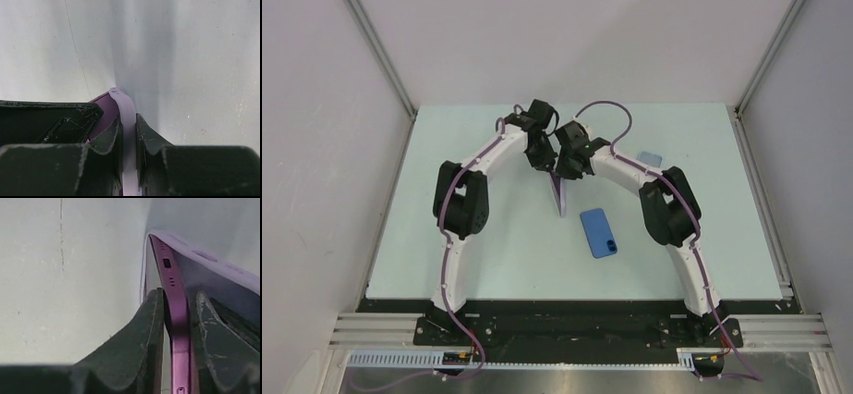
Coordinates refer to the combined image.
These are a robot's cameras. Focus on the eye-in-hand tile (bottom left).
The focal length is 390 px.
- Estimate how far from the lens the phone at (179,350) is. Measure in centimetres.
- 13.8 cm.
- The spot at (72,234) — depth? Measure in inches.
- 7.3 in.
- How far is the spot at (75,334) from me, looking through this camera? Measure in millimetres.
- 222 mm.
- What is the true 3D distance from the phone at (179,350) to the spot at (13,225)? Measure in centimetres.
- 9.6 cm.
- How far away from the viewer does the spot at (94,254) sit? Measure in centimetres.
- 19.4 cm.
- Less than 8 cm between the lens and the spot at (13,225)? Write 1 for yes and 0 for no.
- 0
